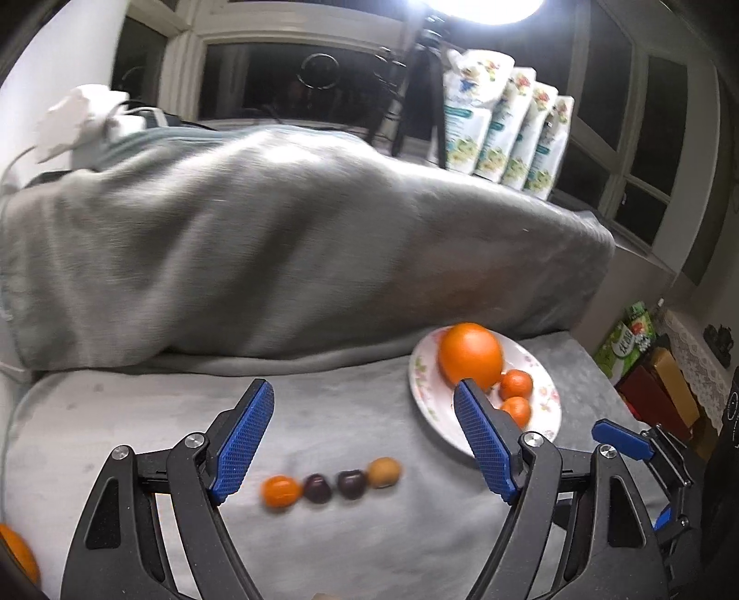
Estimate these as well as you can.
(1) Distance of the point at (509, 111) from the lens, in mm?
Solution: ~337 millimetres
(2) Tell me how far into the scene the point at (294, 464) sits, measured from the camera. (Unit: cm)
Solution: ~19.6 centimetres
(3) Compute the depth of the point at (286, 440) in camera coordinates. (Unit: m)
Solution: ~0.211 metres
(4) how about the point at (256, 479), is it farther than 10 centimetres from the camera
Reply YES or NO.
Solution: YES
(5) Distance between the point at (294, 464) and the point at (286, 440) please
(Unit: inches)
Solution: ~0.9 inches
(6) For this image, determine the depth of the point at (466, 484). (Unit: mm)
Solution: ~200 millimetres
